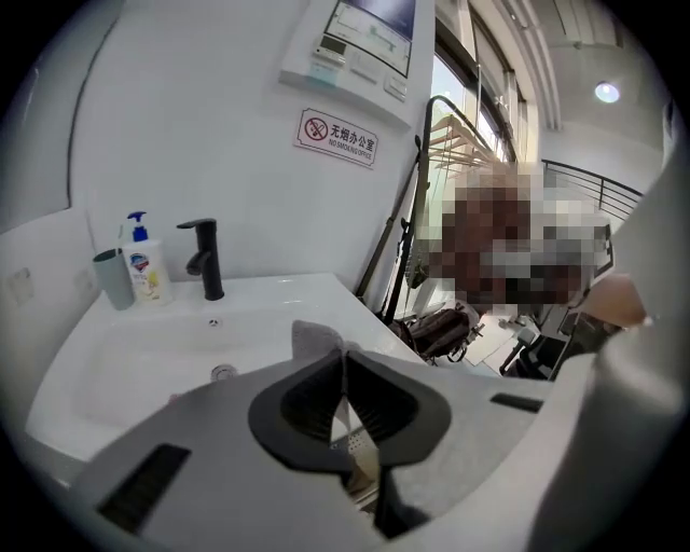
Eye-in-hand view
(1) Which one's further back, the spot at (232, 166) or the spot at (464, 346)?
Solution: spot at (464, 346)
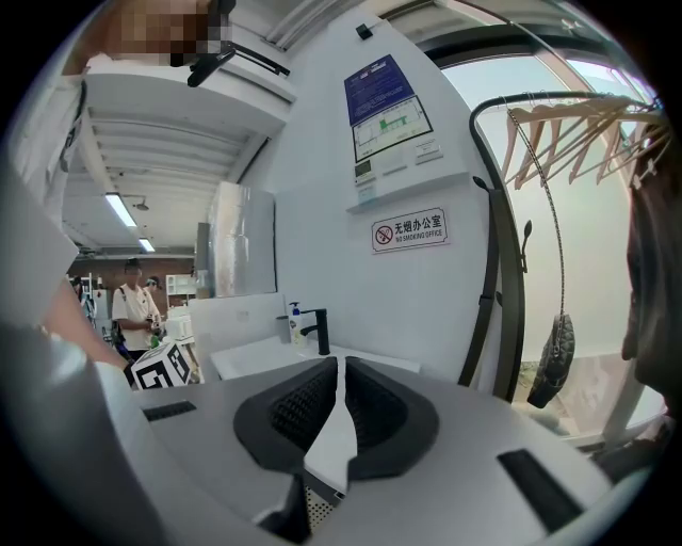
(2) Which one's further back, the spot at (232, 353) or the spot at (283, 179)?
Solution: spot at (283, 179)
